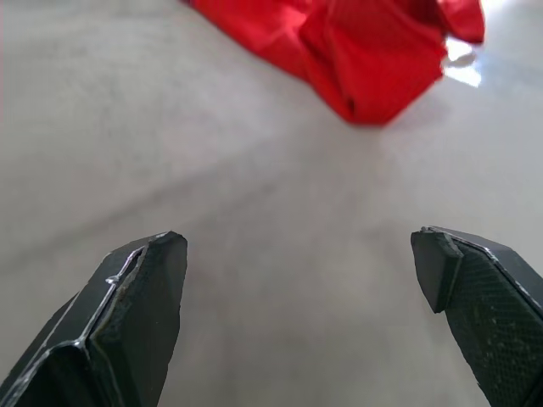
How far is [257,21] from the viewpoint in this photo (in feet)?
0.694

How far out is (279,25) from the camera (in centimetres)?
20.5

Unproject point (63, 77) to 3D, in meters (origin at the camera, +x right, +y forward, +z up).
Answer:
(-0.109, 0.172, 0.066)

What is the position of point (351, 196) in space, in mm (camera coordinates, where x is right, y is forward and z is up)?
(36, 147, 3)

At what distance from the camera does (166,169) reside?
14.1 cm

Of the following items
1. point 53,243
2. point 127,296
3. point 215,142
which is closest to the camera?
point 127,296

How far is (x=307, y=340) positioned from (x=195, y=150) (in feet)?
0.309

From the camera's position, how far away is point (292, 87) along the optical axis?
0.198 metres

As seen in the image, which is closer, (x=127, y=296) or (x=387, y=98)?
(x=127, y=296)

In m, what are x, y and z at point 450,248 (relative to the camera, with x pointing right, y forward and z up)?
(0.044, 0.080, -0.011)

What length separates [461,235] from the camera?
3.38 inches

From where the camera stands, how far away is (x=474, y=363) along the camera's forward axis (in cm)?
7.4

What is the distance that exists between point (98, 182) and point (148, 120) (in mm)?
42

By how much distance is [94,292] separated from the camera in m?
0.064

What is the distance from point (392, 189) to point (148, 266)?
11.9 cm

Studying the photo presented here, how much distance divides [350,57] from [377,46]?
16 mm

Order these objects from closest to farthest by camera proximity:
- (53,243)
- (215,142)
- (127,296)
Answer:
(127,296) < (53,243) < (215,142)

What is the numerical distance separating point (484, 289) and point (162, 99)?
16.0 cm

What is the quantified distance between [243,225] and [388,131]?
10.8cm

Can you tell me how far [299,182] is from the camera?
14.7 cm

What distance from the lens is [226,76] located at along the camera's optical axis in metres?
0.194

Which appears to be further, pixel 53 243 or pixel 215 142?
pixel 215 142
